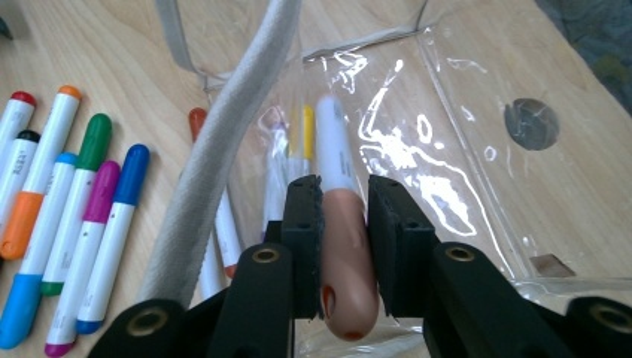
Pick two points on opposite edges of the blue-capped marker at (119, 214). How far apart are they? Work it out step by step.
Physical size ≈ 13.4 cm
Edge pixels: (85, 334), (140, 144)
Apparent size = √((140 - 85)² + (334 - 144)²) = 198 px
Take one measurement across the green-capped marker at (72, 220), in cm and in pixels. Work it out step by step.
Physical size ≈ 13.2 cm
Edge pixels: (51, 295), (103, 116)
Apparent size = √((103 - 51)² + (295 - 116)²) = 186 px
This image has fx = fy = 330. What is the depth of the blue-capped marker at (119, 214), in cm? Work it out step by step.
Depth = focal length · physical size / apparent size = 330 · 13.4 / 198 = 22.3 cm
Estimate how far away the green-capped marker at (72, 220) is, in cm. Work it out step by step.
Depth = focal length · physical size / apparent size = 330 · 13.2 / 186 = 23.4 cm
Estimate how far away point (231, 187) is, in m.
0.261
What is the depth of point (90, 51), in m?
0.278
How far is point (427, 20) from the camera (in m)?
0.303
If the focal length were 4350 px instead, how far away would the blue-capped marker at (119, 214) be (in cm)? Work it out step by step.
Depth = focal length · physical size / apparent size = 4350 · 13.4 / 198 = 294.4 cm
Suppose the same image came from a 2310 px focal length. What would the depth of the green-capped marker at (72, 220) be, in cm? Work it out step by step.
Depth = focal length · physical size / apparent size = 2310 · 13.2 / 186 = 163.9 cm
